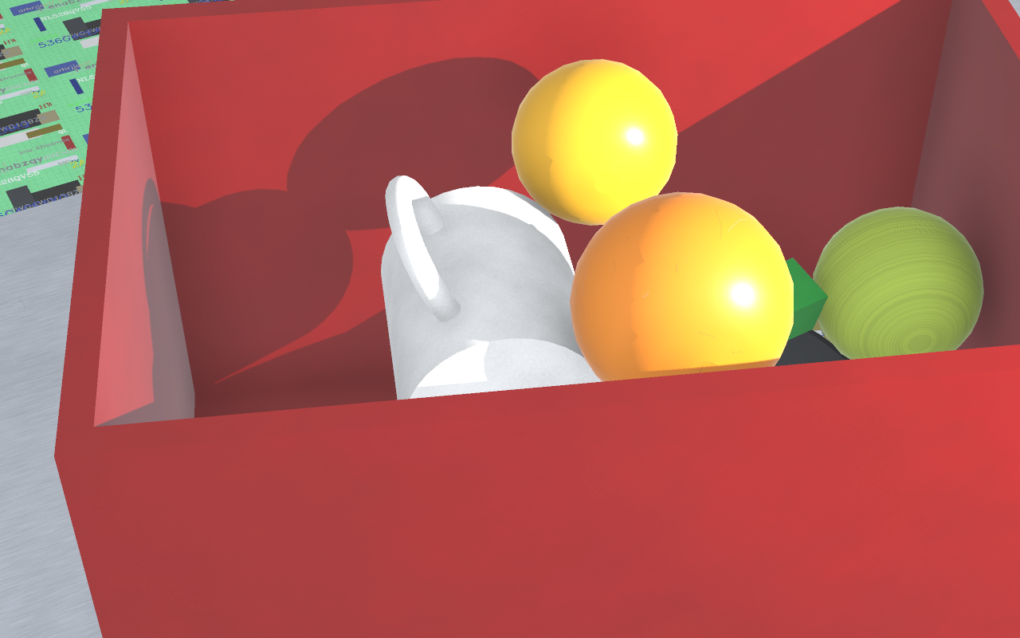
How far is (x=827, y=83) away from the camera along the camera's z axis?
75.9cm

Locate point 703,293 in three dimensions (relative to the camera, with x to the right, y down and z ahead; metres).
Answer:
(0.065, -0.009, 0.565)

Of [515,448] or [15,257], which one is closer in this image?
[515,448]

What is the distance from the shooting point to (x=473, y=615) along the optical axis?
58.6 cm

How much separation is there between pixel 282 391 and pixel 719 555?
0.323 meters

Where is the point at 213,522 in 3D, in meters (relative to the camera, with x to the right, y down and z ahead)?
(-0.095, 0.066, 0.537)

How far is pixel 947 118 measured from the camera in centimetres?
75.5

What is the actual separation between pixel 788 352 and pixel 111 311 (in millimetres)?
319

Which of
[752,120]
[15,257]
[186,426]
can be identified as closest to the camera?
[186,426]

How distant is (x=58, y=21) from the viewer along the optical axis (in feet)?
9.066

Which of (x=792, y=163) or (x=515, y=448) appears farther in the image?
(x=792, y=163)

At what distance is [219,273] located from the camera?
78.9cm

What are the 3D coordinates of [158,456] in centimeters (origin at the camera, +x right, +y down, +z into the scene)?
(-10.9, 4.2, 51.4)

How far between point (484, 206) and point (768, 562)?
0.188m

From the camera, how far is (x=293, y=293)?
31.60 inches

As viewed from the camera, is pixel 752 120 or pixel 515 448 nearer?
pixel 515 448

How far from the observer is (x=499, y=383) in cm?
61.3

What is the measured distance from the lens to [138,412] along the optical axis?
62.3 centimetres

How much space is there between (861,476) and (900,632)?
93mm

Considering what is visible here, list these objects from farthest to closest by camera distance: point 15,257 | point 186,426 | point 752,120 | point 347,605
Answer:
point 15,257 > point 752,120 > point 347,605 > point 186,426

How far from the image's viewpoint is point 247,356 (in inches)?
32.53

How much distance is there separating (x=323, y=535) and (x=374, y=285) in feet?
0.892

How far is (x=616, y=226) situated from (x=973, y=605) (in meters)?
0.196
